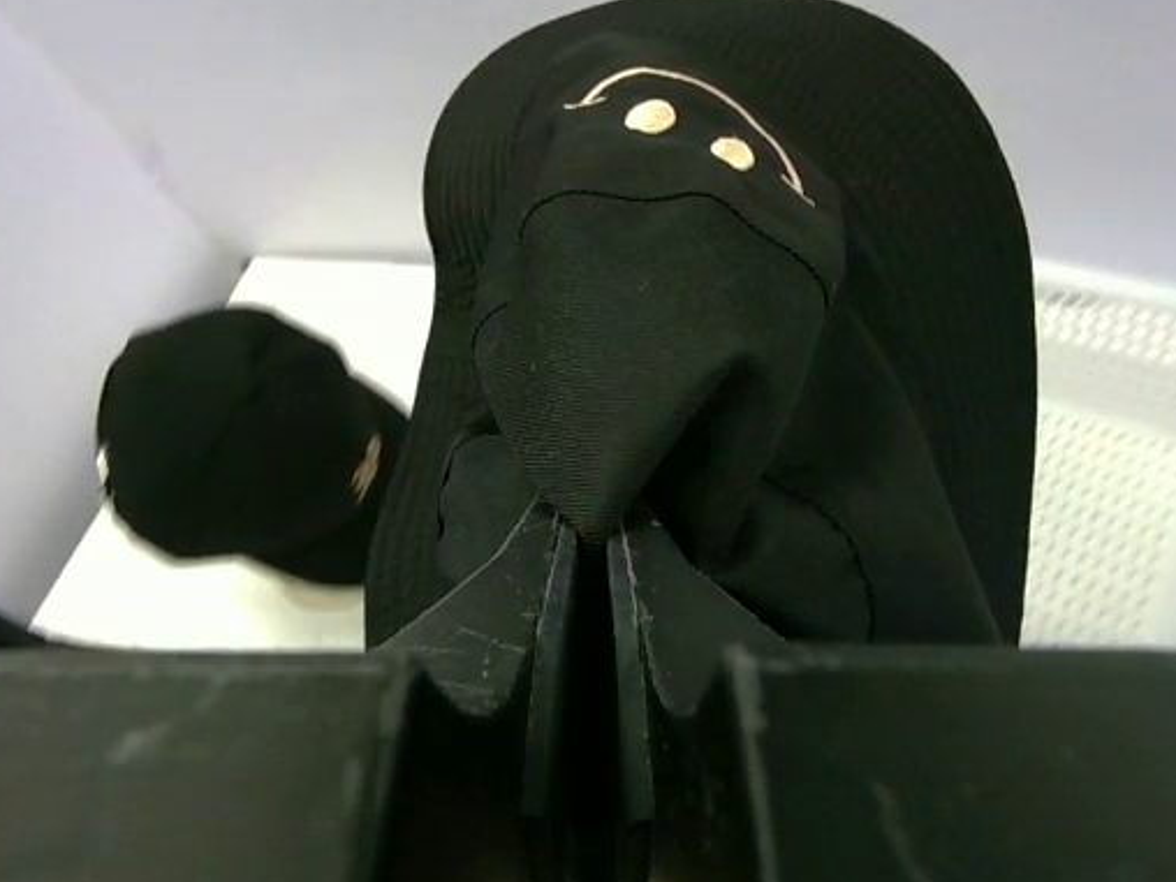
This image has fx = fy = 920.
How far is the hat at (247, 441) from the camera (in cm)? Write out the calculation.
Real span ≈ 16.1 cm
Edge pixels: (227, 552), (272, 313)
Span in pixels = √((272 − 227)² + (552 − 313)²) = 243 px
Depth = focal length × real span ÷ span in pixels = 920 × 16.1 ÷ 243 = 61.0 cm
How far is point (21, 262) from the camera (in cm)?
83.1
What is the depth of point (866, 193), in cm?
17.6
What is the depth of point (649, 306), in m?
0.143
